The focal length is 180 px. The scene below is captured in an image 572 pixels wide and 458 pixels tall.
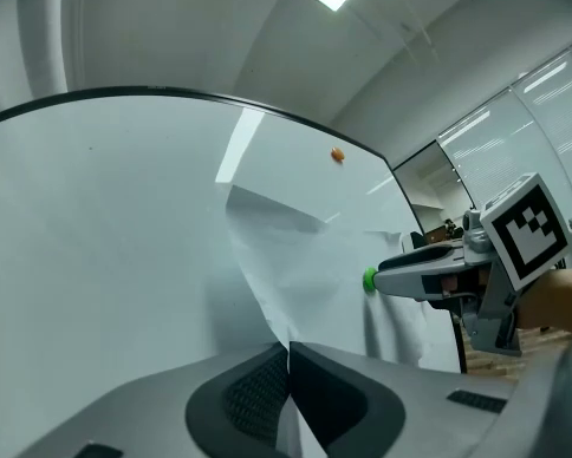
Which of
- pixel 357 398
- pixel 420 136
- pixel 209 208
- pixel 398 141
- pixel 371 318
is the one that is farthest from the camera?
pixel 398 141

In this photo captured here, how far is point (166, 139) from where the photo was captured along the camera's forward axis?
0.487ft

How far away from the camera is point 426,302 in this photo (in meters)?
0.287

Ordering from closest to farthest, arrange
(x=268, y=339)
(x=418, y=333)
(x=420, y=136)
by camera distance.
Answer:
(x=268, y=339) < (x=418, y=333) < (x=420, y=136)

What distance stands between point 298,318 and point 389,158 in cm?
276.3

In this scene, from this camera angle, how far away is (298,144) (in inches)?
10.32

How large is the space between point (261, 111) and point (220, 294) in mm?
265

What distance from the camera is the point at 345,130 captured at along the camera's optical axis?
257.2 cm

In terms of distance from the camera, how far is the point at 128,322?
0.078m

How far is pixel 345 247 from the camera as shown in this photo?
0.702ft

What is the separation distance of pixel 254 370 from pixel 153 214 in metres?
0.124

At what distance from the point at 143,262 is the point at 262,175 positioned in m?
0.140

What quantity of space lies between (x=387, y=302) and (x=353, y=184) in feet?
0.662

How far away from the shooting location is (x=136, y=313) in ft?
0.274

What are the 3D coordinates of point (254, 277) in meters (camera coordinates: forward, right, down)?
(0.141, -0.026, 0.040)

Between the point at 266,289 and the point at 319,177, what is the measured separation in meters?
0.178

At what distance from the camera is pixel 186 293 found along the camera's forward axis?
0.105 meters

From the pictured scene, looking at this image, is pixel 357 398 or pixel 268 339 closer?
pixel 357 398

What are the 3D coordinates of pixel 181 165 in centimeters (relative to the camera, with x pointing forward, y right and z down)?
(14.6, -9.2, -5.8)

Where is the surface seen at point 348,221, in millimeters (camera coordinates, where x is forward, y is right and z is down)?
(242, 86, -12)

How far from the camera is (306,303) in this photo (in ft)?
0.491

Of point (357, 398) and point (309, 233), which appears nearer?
point (357, 398)

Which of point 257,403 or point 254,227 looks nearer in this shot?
point 257,403
